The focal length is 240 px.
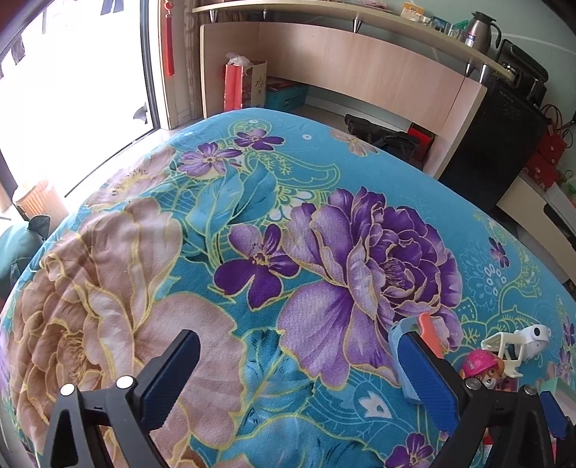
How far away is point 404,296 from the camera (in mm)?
186

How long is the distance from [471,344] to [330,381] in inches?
5.79

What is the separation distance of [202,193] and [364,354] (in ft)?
0.681

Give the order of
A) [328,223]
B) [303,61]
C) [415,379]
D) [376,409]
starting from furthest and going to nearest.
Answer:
[303,61] > [328,223] > [376,409] > [415,379]

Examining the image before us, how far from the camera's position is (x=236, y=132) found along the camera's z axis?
31.9 centimetres

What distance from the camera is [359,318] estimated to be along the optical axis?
0.170 meters

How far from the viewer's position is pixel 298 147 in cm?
30.8

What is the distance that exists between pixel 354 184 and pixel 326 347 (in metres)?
0.189

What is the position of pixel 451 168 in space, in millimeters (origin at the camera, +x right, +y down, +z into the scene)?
(806, -353, 959)

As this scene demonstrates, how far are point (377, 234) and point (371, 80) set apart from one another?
1224 millimetres

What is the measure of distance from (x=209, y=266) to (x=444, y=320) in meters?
0.212

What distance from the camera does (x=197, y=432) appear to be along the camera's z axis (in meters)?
0.105

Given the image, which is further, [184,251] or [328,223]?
[328,223]

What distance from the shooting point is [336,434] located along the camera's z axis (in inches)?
4.44

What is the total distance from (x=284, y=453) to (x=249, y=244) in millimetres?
159

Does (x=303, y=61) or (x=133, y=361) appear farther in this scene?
(x=303, y=61)

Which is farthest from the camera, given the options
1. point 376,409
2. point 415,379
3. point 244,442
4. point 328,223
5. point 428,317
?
point 328,223

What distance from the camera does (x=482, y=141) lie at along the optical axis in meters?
0.775

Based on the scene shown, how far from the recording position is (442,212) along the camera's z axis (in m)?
0.263

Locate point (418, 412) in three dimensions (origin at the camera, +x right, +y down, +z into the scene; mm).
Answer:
(98, 131, 121)

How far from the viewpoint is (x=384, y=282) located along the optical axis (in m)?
0.192

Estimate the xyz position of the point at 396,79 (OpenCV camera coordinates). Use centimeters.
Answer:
(54.4, -82.7, 95.8)

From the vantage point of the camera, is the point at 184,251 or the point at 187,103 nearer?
the point at 184,251
